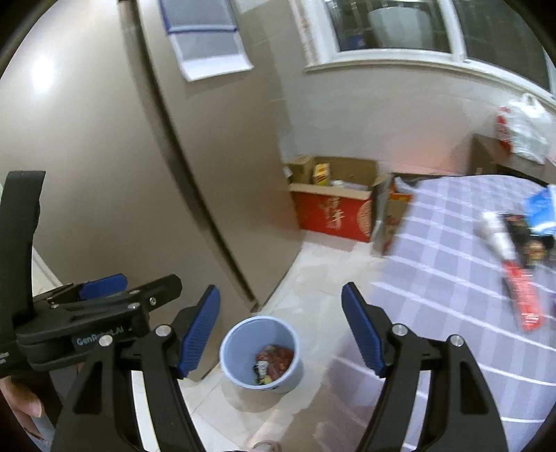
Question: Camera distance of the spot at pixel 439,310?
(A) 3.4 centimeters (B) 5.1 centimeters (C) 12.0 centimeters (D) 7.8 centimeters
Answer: C

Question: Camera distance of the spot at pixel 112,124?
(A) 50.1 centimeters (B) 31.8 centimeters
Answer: B

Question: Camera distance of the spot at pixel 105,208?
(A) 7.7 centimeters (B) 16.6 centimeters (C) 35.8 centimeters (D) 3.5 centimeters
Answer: C

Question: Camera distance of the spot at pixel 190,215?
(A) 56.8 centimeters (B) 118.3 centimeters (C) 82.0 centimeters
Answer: A

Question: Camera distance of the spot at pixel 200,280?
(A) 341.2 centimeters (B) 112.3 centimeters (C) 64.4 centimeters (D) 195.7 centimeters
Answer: C

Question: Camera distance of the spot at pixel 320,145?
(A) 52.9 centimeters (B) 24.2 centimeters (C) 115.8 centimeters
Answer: C

